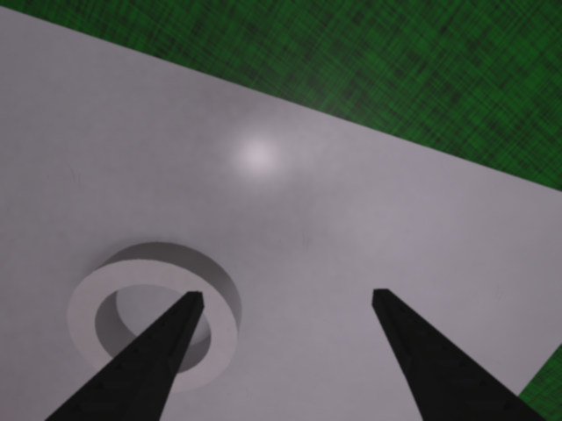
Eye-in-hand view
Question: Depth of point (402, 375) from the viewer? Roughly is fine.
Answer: 9 inches

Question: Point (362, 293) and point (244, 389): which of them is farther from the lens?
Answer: Point (244, 389)

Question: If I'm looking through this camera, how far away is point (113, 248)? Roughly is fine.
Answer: 7 inches

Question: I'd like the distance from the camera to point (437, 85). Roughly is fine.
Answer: 6 inches

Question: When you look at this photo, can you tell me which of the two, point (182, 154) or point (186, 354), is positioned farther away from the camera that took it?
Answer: Point (186, 354)

